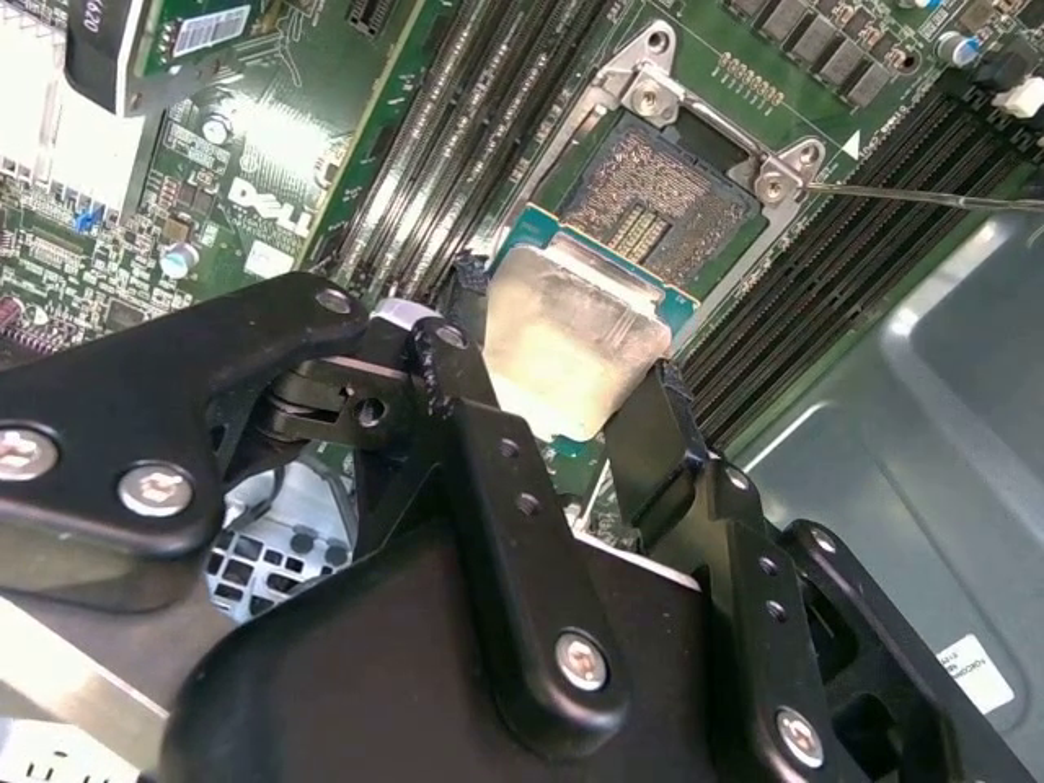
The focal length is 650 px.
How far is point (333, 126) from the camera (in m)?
0.183
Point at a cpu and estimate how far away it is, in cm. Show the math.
Position in the image: (570, 335)
Endpoints: (488, 292), (638, 379)
Apparent size = sqrt((638 - 488)^2 + (379 - 292)^2) = 173 px
Physical size: about 4.0 cm
Distance = focal length * physical size / apparent size = 650 * 4.0 / 173 = 15.0 cm
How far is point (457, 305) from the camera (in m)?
0.132
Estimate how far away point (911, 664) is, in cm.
9.1
